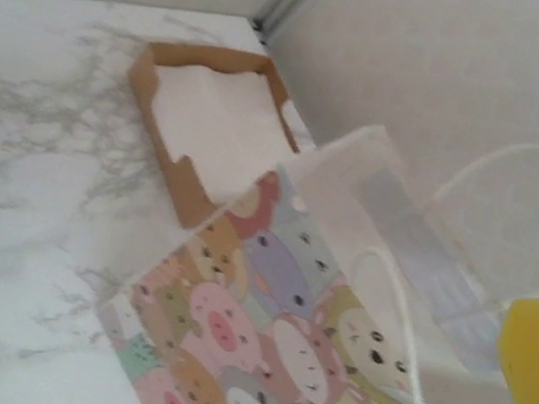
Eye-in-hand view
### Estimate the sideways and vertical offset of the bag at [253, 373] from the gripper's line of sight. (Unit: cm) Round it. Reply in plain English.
1 centimeter right and 19 centimeters down to line up with the bag at [253, 373].

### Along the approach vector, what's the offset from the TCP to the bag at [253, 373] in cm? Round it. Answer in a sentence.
I'd say 14 centimeters.

